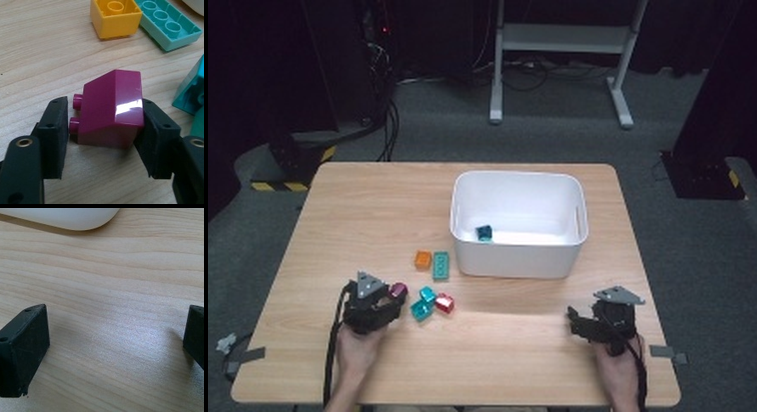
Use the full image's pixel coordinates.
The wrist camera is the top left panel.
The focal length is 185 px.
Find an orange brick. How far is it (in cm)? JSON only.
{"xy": [114, 15], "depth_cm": 13.3}
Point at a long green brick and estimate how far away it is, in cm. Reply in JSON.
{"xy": [167, 22], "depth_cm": 14.9}
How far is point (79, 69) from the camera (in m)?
0.136
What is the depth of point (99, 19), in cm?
14.0
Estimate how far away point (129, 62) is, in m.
0.141
